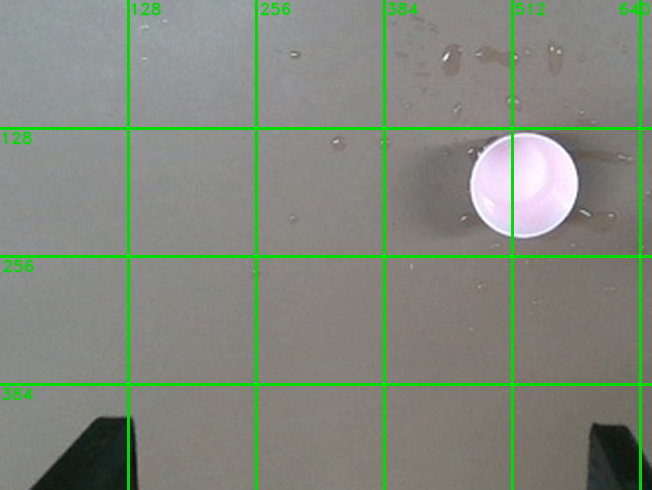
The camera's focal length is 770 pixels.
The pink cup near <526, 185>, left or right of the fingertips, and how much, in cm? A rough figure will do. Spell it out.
ten centimetres to the right

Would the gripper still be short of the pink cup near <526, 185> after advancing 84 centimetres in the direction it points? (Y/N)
N

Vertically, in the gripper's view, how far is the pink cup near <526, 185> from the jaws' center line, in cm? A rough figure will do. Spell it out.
two centimetres up

